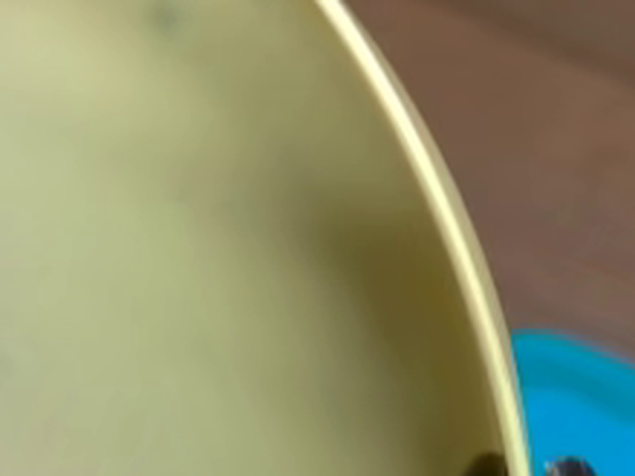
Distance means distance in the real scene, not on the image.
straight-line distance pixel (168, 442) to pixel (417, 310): 39mm
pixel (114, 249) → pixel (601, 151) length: 334mm
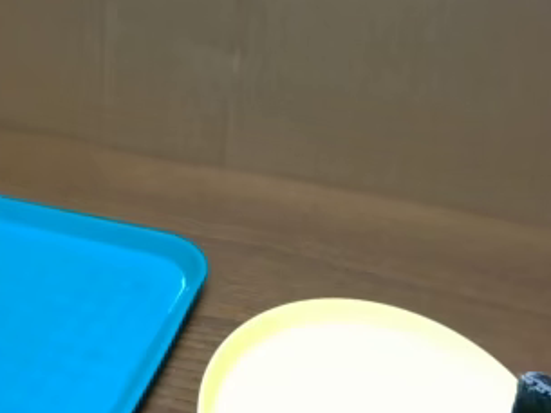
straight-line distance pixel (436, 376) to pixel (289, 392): 93mm
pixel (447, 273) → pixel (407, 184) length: 144mm
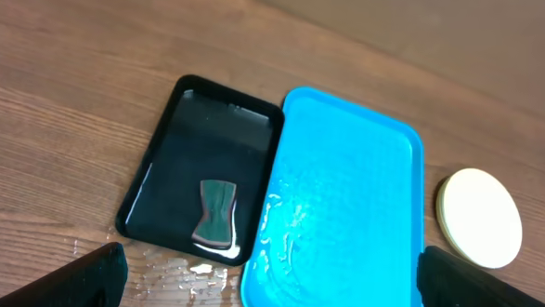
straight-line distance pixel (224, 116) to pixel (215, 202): 155mm
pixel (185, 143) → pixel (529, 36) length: 706mm
